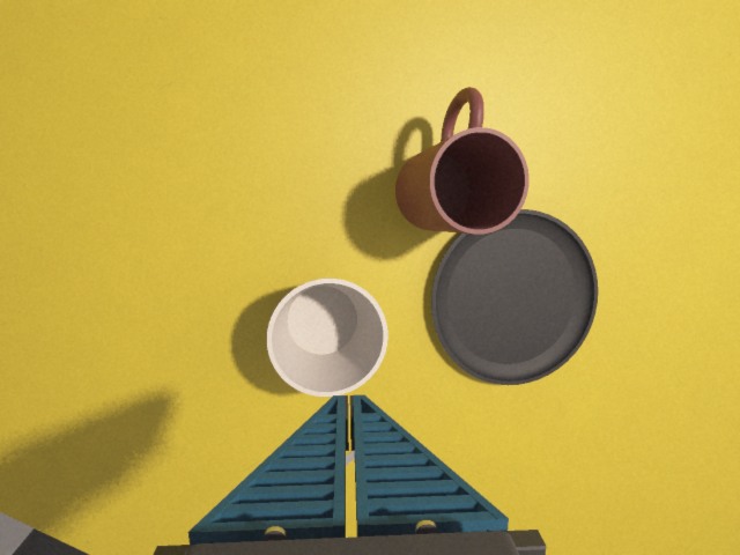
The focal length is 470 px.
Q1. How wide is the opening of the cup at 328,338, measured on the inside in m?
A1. 0.082

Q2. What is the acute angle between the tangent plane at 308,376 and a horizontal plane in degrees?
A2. 81

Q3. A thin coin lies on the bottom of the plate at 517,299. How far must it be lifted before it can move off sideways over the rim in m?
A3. 0.009

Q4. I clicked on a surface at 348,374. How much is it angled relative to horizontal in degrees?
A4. 81

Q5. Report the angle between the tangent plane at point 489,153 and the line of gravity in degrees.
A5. 0

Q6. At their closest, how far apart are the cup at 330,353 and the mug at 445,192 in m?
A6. 0.070

